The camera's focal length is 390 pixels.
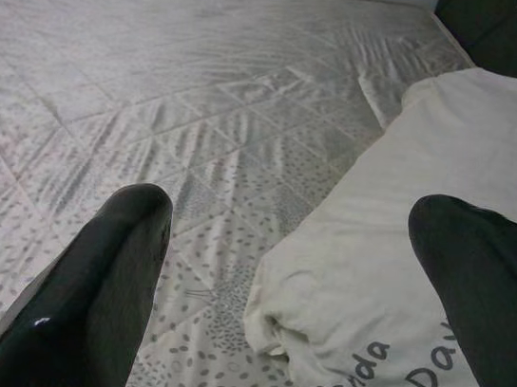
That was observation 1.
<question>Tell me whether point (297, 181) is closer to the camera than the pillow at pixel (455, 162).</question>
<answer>No</answer>
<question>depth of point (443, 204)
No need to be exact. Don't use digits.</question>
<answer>Ninety-six millimetres</answer>
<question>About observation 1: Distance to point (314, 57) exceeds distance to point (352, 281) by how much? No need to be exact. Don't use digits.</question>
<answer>Five hundred seventy-nine millimetres</answer>
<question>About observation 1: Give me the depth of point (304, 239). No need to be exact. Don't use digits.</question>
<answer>Three hundred ninety-five millimetres</answer>
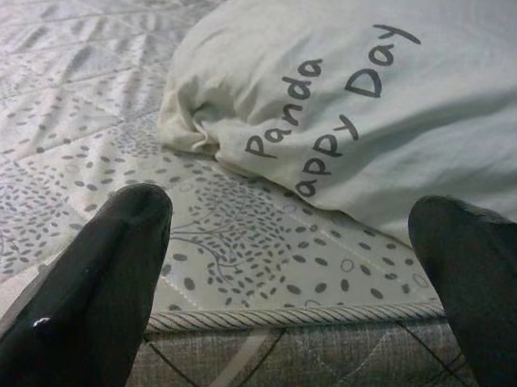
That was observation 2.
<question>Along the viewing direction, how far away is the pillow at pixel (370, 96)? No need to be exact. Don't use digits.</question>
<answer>Two hundred sixty-one millimetres</answer>
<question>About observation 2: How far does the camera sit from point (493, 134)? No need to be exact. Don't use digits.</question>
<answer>Two hundred thirty-eight millimetres</answer>
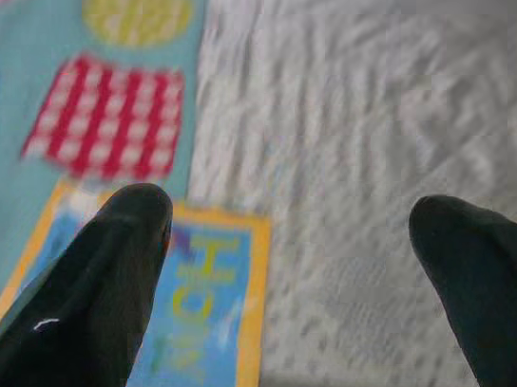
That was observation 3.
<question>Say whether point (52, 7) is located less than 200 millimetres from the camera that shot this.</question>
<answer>No</answer>
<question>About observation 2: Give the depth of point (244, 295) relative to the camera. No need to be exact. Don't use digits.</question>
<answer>Two hundred thirty-six millimetres</answer>
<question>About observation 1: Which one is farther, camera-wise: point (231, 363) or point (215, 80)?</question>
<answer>Point (215, 80)</answer>
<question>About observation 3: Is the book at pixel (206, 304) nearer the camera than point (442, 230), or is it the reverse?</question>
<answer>Point (442, 230)</answer>
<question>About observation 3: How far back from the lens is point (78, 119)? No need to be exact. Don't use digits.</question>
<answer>Three hundred ninety-three millimetres</answer>
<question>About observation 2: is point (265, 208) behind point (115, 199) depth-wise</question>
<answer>Yes</answer>
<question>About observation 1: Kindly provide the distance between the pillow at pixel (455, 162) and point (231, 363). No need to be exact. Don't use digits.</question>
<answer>Three hundred twenty-five millimetres</answer>
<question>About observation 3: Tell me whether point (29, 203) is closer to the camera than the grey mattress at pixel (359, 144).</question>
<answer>Yes</answer>
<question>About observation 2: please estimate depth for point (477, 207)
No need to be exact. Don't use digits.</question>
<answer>Ninety millimetres</answer>
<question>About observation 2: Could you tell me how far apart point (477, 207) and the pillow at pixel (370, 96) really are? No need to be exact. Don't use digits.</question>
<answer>One hundred eighty-six millimetres</answer>
